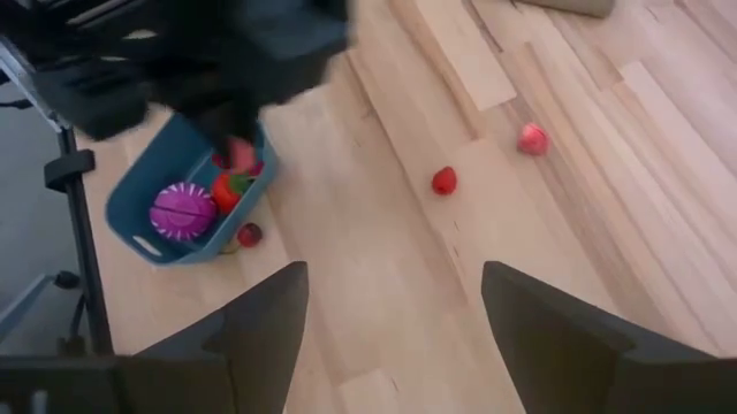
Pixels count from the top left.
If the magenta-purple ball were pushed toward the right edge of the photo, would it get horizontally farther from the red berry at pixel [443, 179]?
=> No
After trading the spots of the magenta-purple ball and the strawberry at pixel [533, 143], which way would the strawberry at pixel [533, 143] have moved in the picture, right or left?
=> Left
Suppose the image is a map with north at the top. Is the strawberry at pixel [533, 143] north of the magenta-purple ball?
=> Yes
